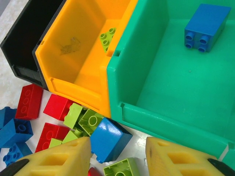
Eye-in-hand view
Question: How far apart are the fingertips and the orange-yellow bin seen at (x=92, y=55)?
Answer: 0.196 m

